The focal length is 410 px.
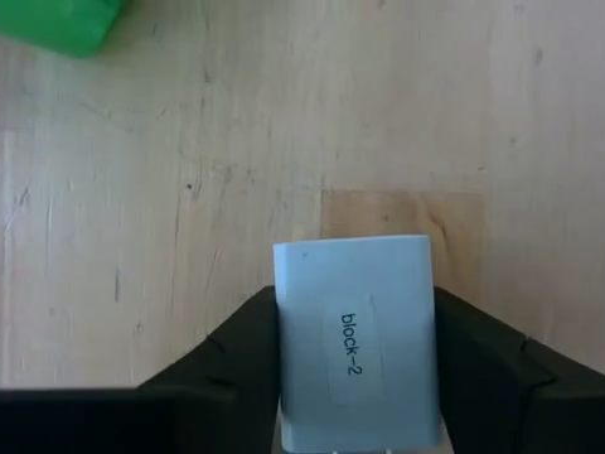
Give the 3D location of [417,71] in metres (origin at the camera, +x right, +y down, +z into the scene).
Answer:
(0.029, -0.038, 0.100)

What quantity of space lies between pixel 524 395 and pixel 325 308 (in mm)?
40

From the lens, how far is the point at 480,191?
9.7 centimetres

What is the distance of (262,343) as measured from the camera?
75 mm

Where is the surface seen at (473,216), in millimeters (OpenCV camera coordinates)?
(42, -3, 98)

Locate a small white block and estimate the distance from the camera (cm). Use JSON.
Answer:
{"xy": [354, 339], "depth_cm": 8.4}

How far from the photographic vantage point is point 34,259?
11.5 centimetres

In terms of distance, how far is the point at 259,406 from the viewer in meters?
0.075

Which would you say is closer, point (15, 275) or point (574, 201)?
point (574, 201)

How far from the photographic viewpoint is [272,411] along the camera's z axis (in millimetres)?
85

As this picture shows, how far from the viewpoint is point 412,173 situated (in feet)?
0.327

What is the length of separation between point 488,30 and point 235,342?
9.2 cm

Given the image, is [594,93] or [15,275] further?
[15,275]

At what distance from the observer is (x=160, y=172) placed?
110mm

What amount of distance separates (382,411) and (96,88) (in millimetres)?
109

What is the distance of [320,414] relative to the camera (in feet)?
0.273

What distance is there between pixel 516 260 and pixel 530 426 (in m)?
0.046
